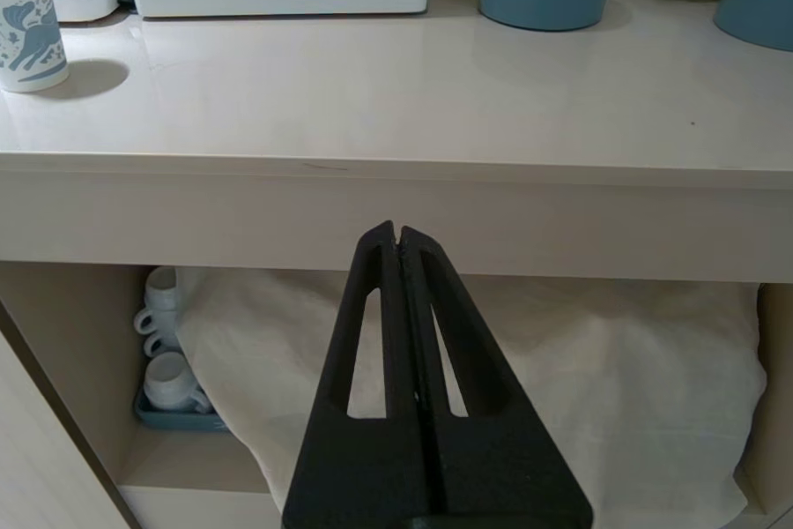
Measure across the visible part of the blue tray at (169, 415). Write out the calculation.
True span ≈ 11.3 cm
Endpoints: (134, 404), (215, 431)
Apparent span = √((215 - 134)² + (431 - 404)²) = 85 px
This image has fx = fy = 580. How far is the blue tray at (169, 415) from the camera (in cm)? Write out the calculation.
Depth = focal length · true span / apparent span = 580 · 11.3 / 85 = 77.1 cm
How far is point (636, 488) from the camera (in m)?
0.687
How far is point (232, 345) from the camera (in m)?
0.694
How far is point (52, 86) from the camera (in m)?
0.452
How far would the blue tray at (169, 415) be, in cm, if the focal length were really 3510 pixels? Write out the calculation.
Depth = focal length · true span / apparent span = 3510 · 11.3 / 85 = 466.6 cm
